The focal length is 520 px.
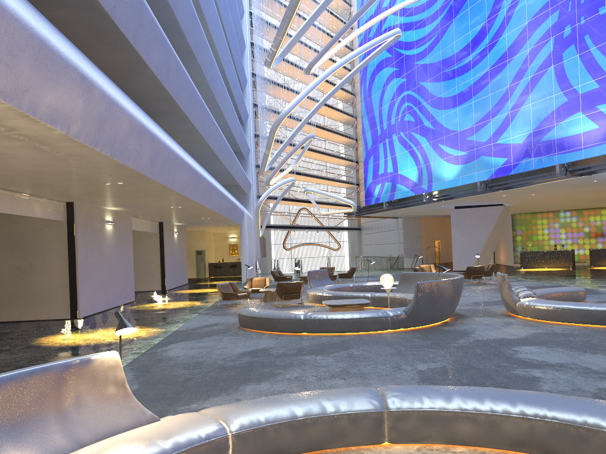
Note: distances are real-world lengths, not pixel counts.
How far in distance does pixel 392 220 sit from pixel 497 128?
22.6m

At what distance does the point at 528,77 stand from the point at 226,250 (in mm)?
26363

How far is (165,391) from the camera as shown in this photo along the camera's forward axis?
6.71 meters

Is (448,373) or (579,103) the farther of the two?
(579,103)

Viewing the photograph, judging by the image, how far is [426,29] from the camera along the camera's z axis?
32325 millimetres

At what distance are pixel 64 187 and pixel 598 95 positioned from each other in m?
19.9

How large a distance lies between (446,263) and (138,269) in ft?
98.5

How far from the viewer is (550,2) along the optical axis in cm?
2302

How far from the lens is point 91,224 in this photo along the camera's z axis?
16508 millimetres

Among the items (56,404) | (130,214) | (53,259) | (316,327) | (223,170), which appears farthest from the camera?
(223,170)

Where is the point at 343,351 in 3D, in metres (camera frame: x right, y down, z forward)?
(0.68, 1.80, 8.84)

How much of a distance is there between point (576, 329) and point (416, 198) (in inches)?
857

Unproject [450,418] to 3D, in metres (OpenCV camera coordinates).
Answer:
(1.24, 1.45, 4.39)

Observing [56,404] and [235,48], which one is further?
[235,48]

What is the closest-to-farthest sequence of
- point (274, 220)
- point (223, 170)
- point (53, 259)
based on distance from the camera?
point (53, 259)
point (223, 170)
point (274, 220)

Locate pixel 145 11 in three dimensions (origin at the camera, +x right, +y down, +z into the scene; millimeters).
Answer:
(-3136, -4664, 10470)

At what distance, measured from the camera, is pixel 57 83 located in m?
6.43

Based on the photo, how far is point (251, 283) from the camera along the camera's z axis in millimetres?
20052

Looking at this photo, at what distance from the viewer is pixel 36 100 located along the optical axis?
616cm

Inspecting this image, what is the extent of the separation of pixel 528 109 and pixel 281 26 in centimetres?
1355

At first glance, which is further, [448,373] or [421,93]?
[421,93]

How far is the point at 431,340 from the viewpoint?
9.54 m

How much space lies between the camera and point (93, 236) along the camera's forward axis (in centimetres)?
1666
